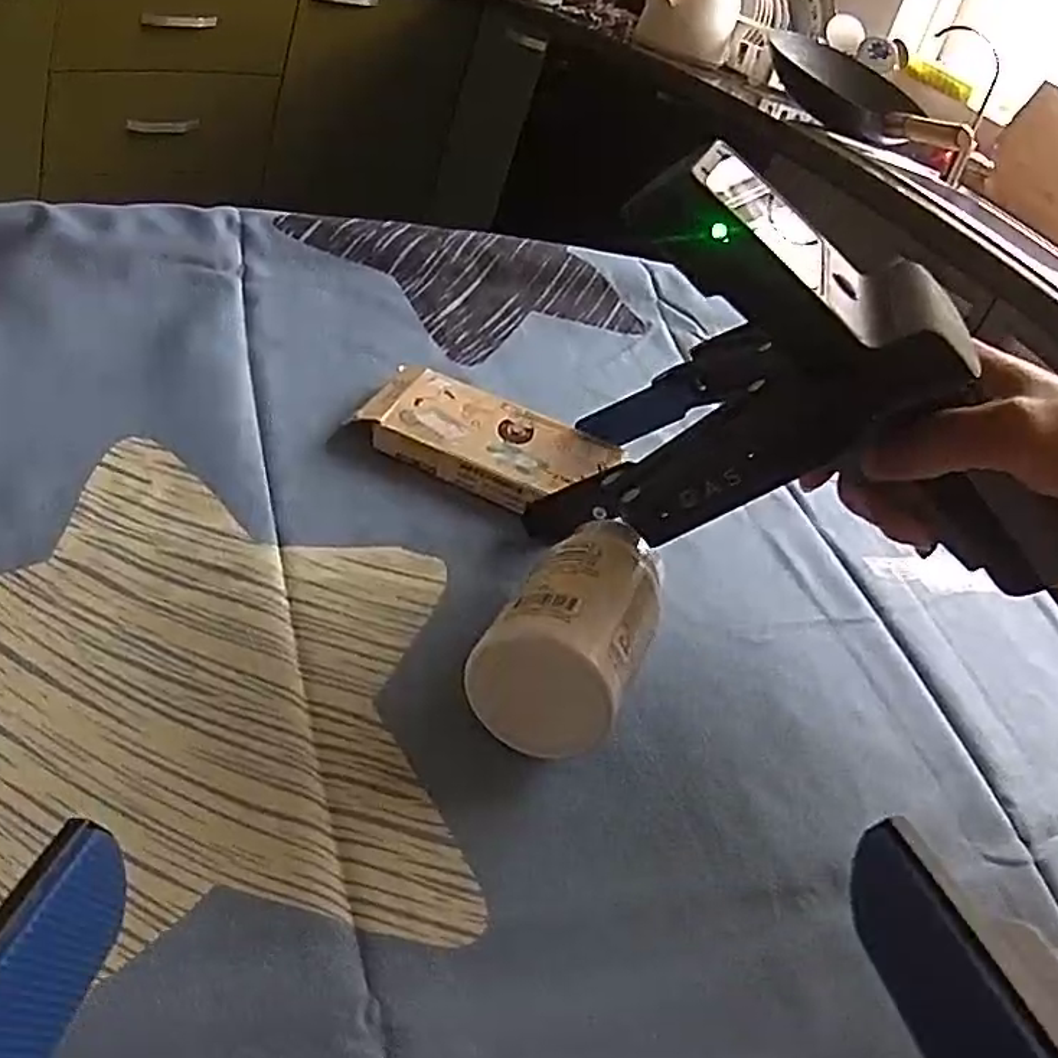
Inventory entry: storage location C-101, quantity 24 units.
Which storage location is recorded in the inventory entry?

Location C-101

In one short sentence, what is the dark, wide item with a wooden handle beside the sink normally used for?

It is normally used for frying food on a stove.

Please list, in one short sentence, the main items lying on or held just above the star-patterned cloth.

There are a small cardboard box, a pale bottle and a black hand-held gripper.

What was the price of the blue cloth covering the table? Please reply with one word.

Unknown

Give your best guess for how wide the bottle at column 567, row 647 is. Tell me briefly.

Approximately 41 mm.

